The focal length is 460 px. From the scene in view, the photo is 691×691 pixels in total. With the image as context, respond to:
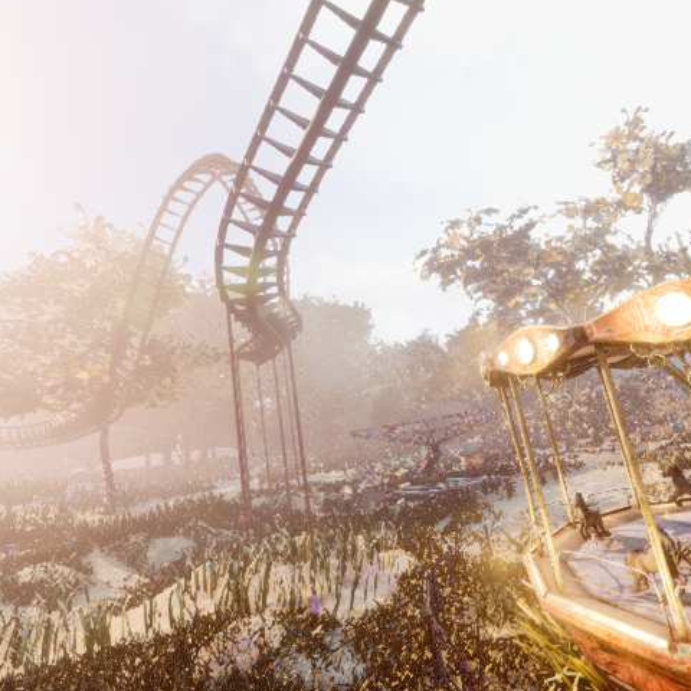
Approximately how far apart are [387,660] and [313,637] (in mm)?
1667

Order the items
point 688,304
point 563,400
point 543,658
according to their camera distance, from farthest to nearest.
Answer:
1. point 563,400
2. point 543,658
3. point 688,304

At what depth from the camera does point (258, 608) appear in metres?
10.6

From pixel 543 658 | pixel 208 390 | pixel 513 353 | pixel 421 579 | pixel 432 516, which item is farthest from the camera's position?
pixel 208 390

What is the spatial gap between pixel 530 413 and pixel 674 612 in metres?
58.0

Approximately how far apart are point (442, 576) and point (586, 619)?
7377mm

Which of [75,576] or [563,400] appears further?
[563,400]

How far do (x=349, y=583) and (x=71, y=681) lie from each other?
657 cm

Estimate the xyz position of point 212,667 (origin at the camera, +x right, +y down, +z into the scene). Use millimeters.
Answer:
(-2257, 5479, 8549)

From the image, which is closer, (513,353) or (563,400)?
(513,353)

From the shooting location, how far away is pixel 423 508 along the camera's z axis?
21.1 m

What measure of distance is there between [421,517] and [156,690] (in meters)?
14.4

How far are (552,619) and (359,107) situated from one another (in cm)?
1231

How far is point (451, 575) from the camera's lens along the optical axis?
38.2 ft

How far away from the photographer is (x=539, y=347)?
6347 mm

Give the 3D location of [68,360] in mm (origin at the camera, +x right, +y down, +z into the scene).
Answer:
(-17226, 780, 29856)

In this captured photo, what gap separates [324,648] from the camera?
31.0 feet

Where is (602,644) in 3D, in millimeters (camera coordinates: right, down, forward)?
(3520, 4033, 6475)

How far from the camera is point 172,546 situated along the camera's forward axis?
21.8m

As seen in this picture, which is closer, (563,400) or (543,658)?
(543,658)

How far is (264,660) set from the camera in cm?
810

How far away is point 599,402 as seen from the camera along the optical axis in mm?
47165

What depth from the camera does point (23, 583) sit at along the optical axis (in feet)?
55.6
